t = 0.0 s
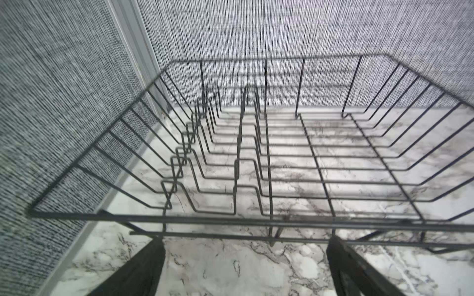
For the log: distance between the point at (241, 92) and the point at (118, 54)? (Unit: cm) Approximately 29.2 cm.
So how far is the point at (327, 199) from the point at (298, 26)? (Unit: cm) Approximately 35.4 cm.
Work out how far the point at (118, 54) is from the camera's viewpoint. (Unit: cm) Approximately 36.0 cm.
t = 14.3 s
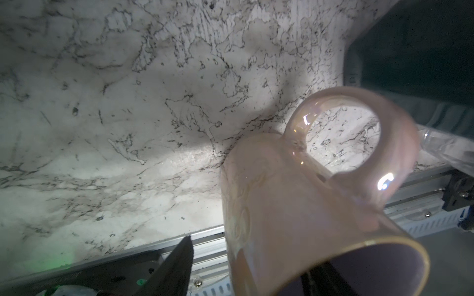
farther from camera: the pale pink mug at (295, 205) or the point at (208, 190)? The point at (208, 190).
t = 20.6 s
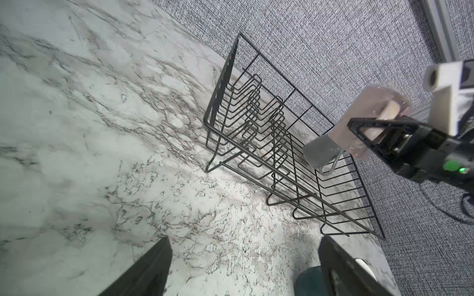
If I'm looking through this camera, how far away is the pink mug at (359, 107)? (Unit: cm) Approximately 30.9 cm.
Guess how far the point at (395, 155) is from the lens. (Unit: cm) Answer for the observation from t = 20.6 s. Approximately 23.9 cm.
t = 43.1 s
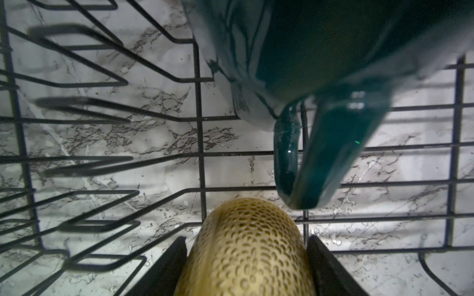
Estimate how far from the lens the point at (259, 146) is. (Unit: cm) Approximately 14.7 cm.
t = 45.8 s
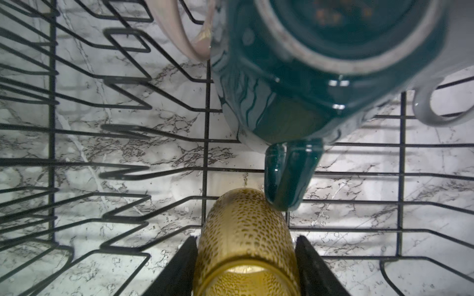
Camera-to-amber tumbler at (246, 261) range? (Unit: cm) Approximately 7.2 cm.
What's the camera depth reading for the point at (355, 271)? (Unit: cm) Approximately 18.0 cm.
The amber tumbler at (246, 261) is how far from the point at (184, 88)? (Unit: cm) Approximately 16.5 cm.
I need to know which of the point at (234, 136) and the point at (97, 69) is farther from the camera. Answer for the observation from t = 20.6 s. The point at (234, 136).
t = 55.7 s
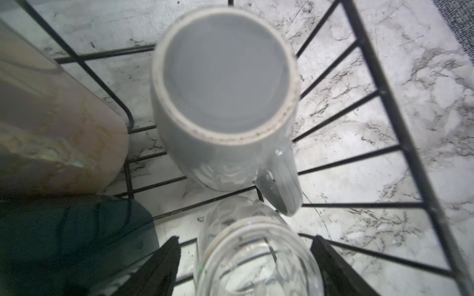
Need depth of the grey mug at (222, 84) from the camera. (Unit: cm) Approximately 5.9 cm.
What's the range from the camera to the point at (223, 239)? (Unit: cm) Approximately 7.5 cm.
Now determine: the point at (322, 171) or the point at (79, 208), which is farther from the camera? The point at (322, 171).
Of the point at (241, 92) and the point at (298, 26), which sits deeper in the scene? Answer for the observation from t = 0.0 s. The point at (241, 92).
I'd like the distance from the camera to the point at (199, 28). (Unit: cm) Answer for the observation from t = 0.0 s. Approximately 38.5 cm.
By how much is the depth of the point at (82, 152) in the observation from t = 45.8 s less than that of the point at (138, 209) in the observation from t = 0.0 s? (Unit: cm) 7.6 cm.
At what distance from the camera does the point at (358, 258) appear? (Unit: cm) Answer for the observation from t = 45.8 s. Approximately 17.9 cm.
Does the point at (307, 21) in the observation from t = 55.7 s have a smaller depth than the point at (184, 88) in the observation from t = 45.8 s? No.
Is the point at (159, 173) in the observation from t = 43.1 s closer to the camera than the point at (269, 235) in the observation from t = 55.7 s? No.
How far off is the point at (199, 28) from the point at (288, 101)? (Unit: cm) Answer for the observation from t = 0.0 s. Approximately 28.2 cm.
